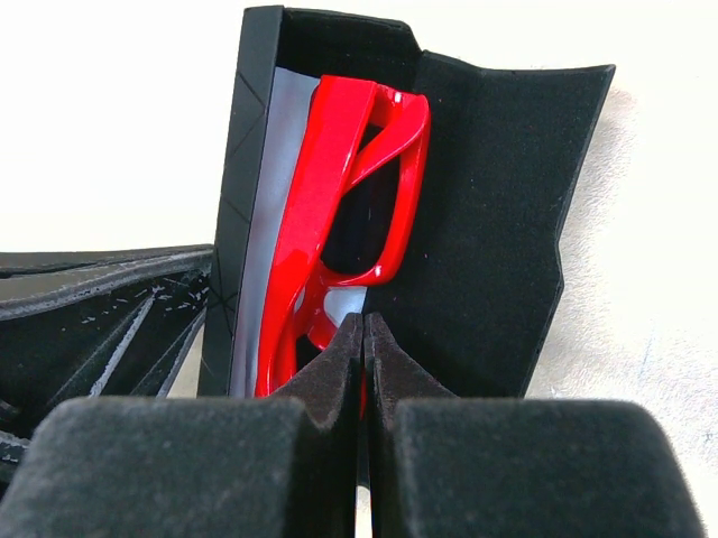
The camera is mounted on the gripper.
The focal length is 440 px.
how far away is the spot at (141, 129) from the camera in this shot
17.5 cm.
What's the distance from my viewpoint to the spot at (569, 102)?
11.6 cm.
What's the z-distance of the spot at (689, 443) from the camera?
13.9 cm.
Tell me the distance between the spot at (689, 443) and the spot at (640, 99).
10.8 cm.
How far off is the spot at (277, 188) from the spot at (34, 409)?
9.0 cm.
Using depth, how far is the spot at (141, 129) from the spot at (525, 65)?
14.4 cm.
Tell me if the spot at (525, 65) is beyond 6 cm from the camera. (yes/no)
Yes.
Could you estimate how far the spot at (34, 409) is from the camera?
11.7 cm.
